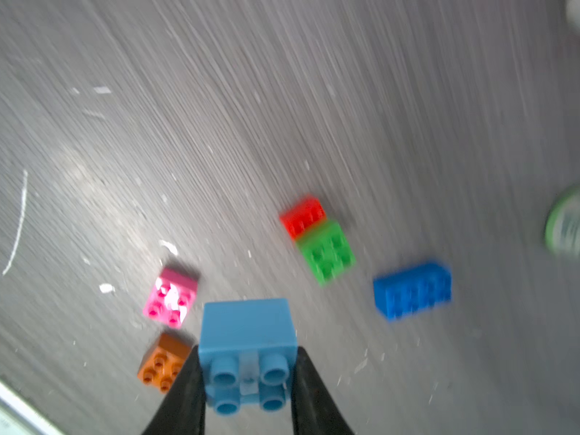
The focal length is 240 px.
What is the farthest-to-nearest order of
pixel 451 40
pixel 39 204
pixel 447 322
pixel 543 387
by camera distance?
pixel 543 387 > pixel 447 322 > pixel 451 40 > pixel 39 204

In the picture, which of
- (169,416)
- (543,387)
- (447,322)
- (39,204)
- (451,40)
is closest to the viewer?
(169,416)

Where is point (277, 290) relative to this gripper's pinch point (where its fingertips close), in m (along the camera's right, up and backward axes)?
(0.000, -0.009, -0.120)

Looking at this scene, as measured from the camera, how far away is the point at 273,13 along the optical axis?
0.166 meters

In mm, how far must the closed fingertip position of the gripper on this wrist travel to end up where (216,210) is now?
116

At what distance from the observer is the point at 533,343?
311mm

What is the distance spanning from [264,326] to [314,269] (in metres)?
0.102

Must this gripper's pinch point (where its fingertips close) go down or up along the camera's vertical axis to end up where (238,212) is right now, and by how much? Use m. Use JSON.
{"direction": "up", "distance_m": 0.055}

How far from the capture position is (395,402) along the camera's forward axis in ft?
0.925

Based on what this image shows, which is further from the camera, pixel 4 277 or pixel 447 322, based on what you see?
pixel 447 322

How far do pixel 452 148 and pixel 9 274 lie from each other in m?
0.364

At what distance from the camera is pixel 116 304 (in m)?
0.181

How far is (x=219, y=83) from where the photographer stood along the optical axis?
6.54 inches

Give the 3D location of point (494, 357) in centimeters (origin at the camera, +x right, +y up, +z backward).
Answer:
(22.2, -14.5, -30.1)

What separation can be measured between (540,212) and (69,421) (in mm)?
474

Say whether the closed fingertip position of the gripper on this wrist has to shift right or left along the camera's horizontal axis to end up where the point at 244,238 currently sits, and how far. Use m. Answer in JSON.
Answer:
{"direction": "left", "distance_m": 0.026}

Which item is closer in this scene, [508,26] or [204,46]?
[204,46]

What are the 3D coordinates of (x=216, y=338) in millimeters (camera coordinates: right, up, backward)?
(-24, -37, -76)

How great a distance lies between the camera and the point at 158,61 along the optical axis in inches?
6.02

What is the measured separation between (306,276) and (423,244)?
0.112 metres

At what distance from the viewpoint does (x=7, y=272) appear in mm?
154

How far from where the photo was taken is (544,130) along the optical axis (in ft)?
0.804

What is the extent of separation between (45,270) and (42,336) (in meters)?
0.056

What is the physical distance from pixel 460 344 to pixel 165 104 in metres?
0.353

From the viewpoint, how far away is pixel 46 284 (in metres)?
0.163

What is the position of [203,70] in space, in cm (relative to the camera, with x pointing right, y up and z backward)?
(-6.0, 9.4, -16.1)

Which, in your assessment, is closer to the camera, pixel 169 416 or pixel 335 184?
pixel 169 416
